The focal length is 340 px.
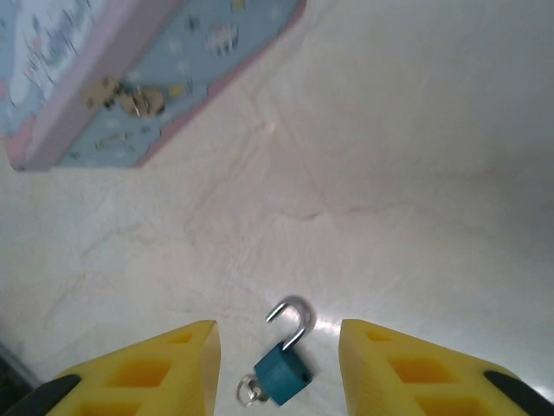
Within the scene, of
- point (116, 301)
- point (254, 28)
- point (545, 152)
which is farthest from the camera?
point (116, 301)

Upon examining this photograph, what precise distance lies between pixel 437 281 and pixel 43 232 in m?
0.38

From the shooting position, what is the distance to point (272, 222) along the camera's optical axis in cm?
18.1

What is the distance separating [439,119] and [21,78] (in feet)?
0.66

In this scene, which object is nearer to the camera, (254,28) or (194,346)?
(194,346)

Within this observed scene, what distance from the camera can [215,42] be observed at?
15.5 centimetres

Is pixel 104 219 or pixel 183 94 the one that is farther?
pixel 104 219

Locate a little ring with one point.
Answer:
(250, 392)

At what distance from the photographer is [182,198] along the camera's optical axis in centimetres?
22.2

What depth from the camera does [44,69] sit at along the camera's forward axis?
0.16 m

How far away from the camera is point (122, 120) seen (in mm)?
180

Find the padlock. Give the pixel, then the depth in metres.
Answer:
(281,370), 0.170 metres

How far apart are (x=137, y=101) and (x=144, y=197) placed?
0.09 m

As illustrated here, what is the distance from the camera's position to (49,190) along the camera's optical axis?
0.34 metres

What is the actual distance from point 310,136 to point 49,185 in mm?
297

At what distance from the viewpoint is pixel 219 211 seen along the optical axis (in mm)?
203

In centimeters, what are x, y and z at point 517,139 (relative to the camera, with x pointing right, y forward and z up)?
(8.5, 11.7, 2.4)

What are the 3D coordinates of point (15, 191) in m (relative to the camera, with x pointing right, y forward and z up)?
(-0.301, 0.393, 0.021)

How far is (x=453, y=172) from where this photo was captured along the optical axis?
0.13m
